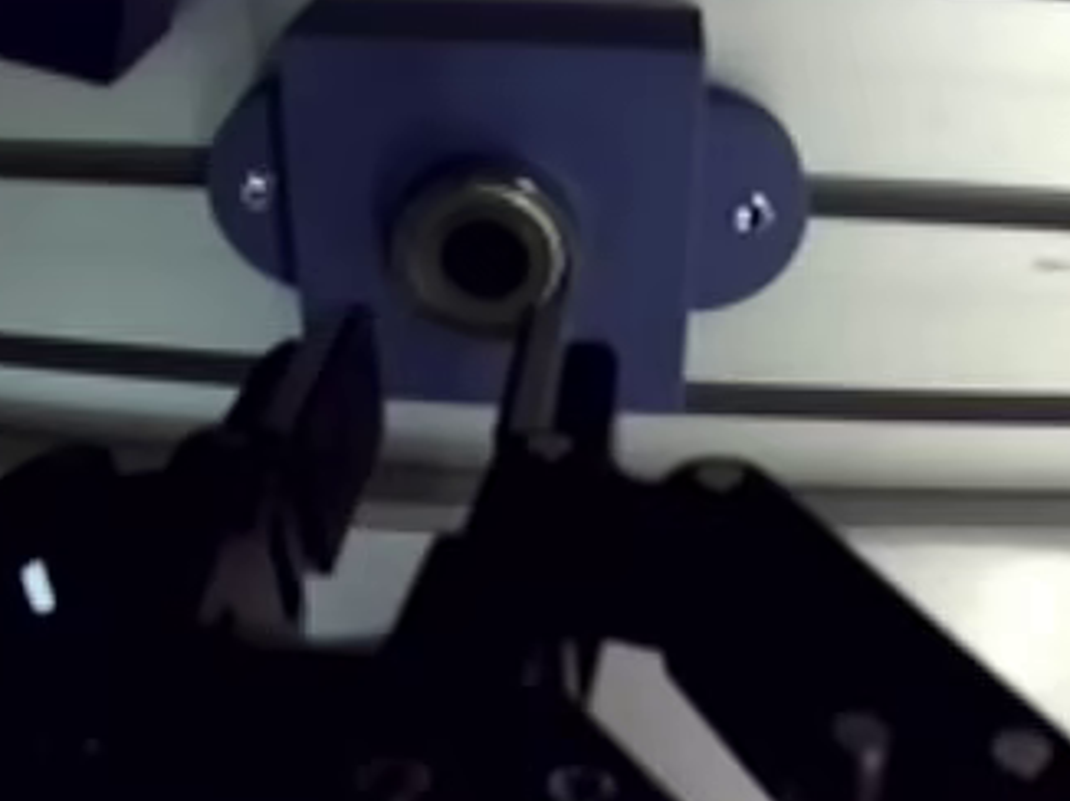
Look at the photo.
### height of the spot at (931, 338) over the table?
Its height is 0.0 centimetres.

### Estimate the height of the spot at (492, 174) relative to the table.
Its height is 2.9 centimetres.

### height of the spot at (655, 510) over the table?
Its height is 12.7 centimetres.

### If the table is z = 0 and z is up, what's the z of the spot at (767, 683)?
It's 14.9 centimetres up.

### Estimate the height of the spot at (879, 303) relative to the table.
It's 0.0 centimetres up.

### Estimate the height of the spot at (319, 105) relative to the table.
Its height is 2.5 centimetres.

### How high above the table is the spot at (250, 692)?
It's 16.4 centimetres up.

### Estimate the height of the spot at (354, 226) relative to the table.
It's 2.5 centimetres up.

